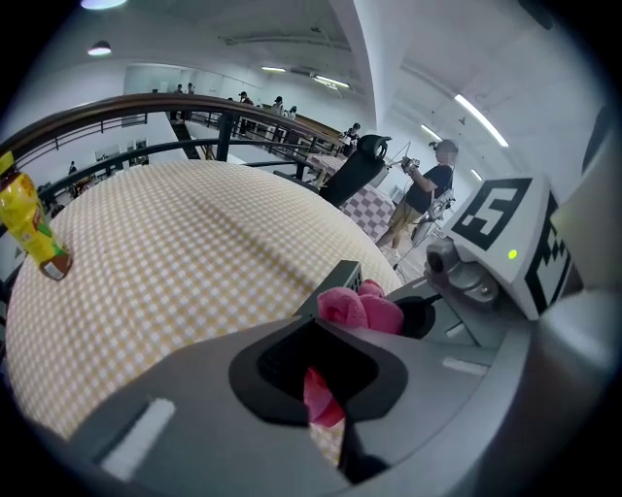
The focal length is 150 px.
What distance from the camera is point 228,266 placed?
260mm

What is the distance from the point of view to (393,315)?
10.0cm

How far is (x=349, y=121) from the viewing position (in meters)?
4.988

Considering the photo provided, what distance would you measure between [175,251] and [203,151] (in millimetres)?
6282

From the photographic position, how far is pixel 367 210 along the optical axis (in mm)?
1431

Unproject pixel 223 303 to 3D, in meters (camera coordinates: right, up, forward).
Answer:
(-0.147, -0.095, 0.212)

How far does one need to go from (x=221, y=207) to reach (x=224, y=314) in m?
0.279

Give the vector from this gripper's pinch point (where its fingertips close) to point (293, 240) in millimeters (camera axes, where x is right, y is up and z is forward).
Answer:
(-56, 69, 260)

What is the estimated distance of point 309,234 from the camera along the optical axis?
413 millimetres

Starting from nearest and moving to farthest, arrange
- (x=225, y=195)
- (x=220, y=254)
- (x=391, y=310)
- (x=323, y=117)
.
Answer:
1. (x=391, y=310)
2. (x=220, y=254)
3. (x=225, y=195)
4. (x=323, y=117)

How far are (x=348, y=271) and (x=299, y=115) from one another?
789.0 cm

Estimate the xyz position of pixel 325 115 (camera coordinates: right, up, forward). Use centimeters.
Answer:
(56.8, 567.1, 510.1)

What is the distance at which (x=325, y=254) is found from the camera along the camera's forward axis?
38.3 centimetres

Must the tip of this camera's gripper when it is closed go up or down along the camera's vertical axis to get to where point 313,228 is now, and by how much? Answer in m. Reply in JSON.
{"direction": "up", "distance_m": 0.107}

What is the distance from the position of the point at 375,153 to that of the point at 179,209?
3.094 feet

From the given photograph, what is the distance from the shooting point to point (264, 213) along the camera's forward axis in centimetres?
39.9

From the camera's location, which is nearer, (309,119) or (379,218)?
(379,218)

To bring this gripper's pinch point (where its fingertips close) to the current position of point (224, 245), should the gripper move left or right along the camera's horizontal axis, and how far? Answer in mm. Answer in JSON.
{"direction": "left", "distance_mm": 195}

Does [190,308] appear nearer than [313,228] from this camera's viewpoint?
Yes

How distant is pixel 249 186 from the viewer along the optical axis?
45.8 cm

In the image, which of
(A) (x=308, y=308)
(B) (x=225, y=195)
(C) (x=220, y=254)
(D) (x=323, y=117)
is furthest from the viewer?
(D) (x=323, y=117)

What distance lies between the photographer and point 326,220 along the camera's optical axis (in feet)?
1.634

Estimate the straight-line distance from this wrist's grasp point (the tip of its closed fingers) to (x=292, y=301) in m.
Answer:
0.168

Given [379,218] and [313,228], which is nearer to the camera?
[313,228]

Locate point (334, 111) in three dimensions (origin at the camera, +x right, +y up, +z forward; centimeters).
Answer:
(97.4, 578.8, 489.4)

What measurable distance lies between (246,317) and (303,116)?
7846mm

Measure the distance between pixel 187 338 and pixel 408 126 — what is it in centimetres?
777.5
